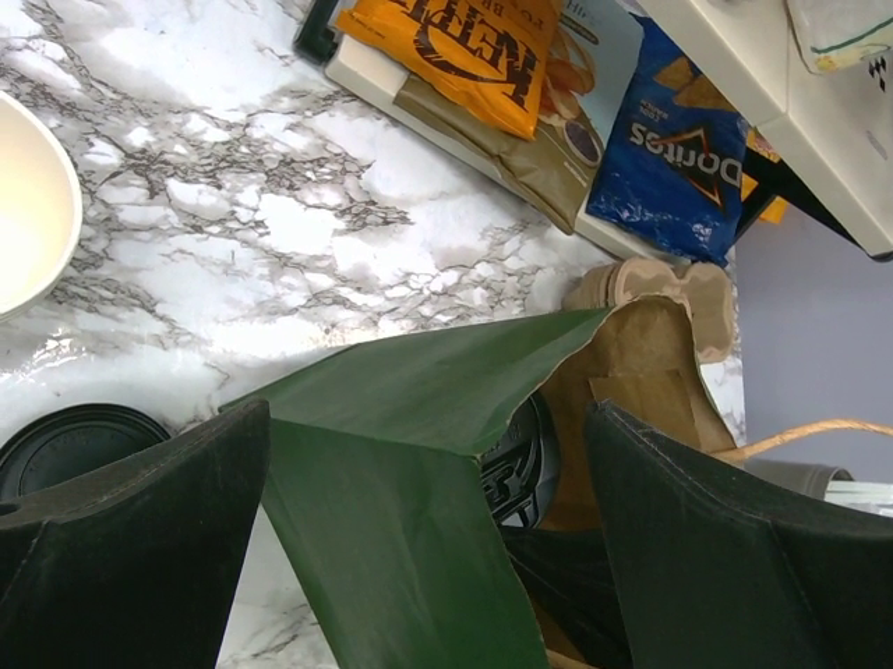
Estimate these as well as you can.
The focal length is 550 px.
Robot, is the lid @ (x=78, y=439) under 130 mm from your finger tips? no
Determine whether the orange chip bag @ (x=479, y=49) is positioned to the right of the gripper in the frame. yes
how far ahead of the gripper tips is the green bag @ (x=436, y=418) along its axis
Use millimeters. 8 mm
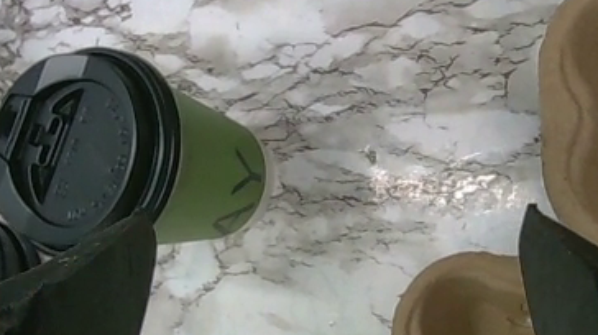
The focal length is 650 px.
Robot, is the black lid @ (x=84, y=146) under 100 mm from your finger tips? no
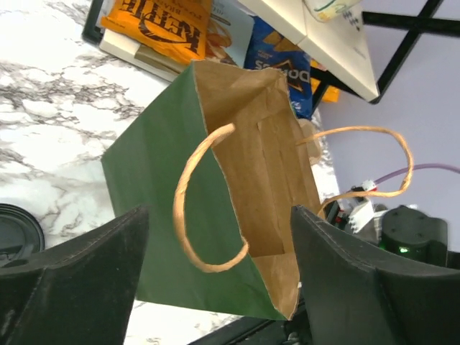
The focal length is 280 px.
Robot, is the green paper bag @ (x=248, y=180) under 400 mm from your finger tips? yes
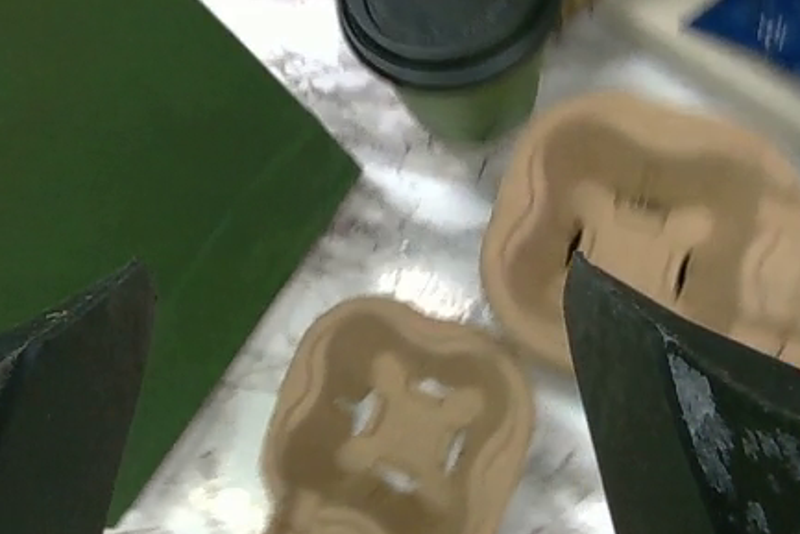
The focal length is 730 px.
Robot, is the green paper bag @ (x=24, y=115) under 70 mm from your finger tips? no
